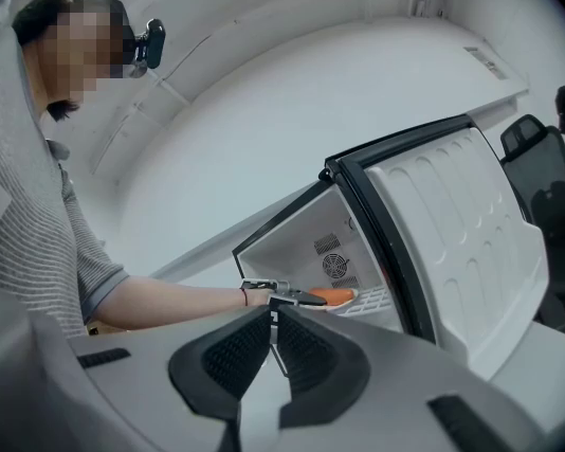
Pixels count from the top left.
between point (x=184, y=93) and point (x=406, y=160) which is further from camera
point (x=184, y=93)
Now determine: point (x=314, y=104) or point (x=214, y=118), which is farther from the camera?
point (x=214, y=118)
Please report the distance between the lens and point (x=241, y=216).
1024 millimeters
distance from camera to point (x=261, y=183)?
1015 millimeters
